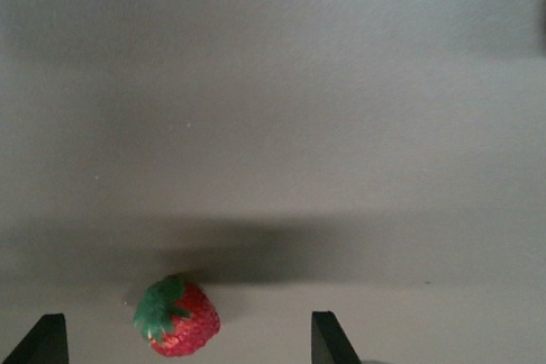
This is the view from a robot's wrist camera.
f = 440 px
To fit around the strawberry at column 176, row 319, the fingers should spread 3.1 centimeters.
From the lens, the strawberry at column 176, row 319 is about 18.2 centimeters away.
